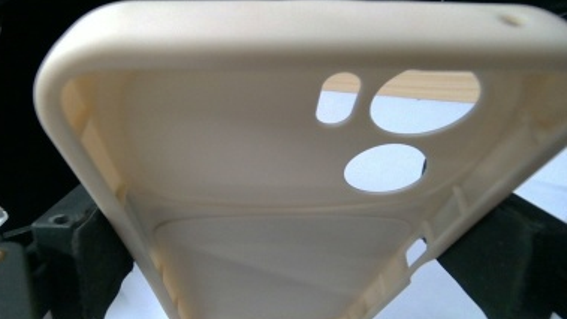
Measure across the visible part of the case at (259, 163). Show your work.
Physical size ≈ 8.5 cm
Opposite edges: (68, 163), (545, 163)
Apparent size = 545 - 68 = 477 px
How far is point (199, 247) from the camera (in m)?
0.09
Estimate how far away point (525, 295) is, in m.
0.07
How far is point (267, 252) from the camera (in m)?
0.09
